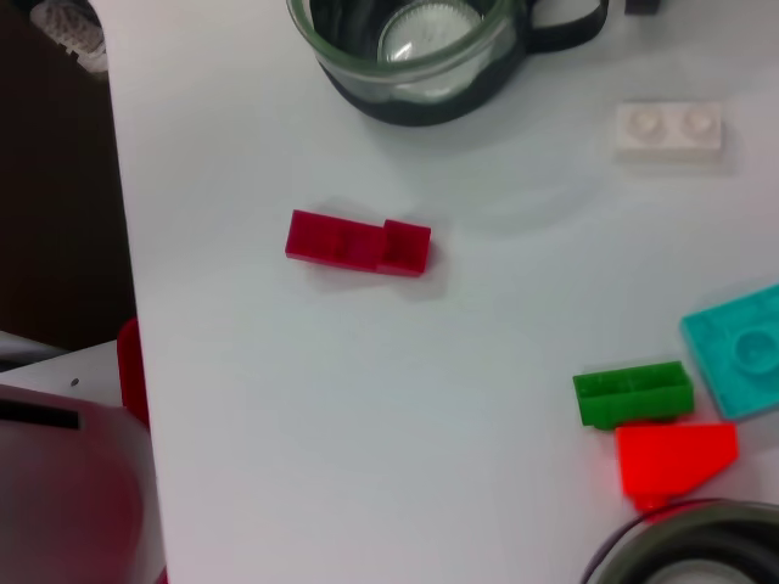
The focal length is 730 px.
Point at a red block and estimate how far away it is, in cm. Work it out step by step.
Pixel: (666, 461)
Endpoints: (676, 426), (679, 495)
Size in the image = sqrt((679 - 676)^2 + (495 - 426)^2) = 69 px
True size: about 1.9 cm
Distance from the camera = focal length * true size / size in the image = 730 * 1.9 / 69 = 20.1 cm
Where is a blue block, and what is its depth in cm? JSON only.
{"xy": [732, 337], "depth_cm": 22.5}
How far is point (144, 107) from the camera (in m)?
0.304
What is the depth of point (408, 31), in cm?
28.2
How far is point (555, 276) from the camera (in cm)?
24.7
